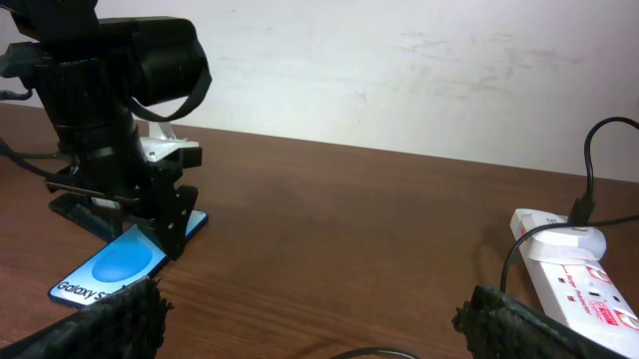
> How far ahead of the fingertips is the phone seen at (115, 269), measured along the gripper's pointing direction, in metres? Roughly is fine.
Approx. 0.18 metres.
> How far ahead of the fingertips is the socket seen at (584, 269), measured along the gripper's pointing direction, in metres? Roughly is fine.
Approx. 0.18 metres.
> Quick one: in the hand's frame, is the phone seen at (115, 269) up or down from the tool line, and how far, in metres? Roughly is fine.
In the gripper's frame, the vertical correction needed to align with the phone seen at (115, 269) is 0.14 metres down.
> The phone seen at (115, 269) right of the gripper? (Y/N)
N
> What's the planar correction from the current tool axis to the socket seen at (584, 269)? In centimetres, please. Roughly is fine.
Move the gripper 26 centimetres right and 14 centimetres down.
